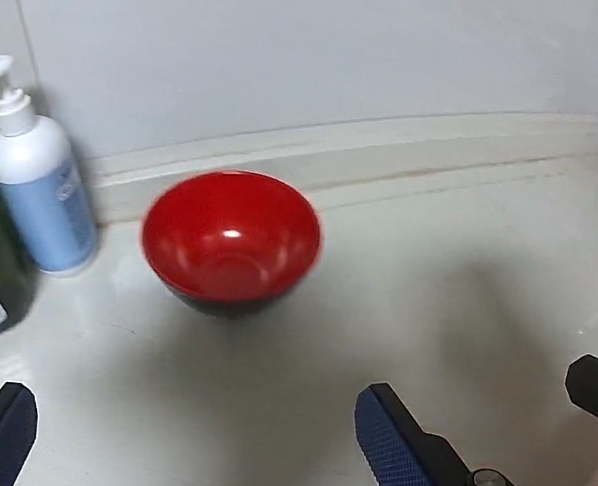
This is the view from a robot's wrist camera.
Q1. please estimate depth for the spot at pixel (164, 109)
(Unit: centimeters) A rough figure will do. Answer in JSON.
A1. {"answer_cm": 32}

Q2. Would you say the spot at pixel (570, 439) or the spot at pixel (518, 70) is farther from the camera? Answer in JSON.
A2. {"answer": "spot at pixel (518, 70)"}

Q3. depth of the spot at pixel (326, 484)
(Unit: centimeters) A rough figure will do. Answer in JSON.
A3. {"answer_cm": 24}

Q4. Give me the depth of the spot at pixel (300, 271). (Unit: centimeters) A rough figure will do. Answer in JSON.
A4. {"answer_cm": 28}

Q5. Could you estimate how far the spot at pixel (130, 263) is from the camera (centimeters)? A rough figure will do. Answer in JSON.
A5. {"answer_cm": 33}

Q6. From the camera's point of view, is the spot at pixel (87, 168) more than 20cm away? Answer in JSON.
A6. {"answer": true}

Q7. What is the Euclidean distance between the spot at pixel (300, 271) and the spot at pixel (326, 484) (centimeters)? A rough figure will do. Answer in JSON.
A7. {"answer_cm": 13}

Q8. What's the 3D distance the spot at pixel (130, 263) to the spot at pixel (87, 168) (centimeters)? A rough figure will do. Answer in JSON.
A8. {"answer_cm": 8}

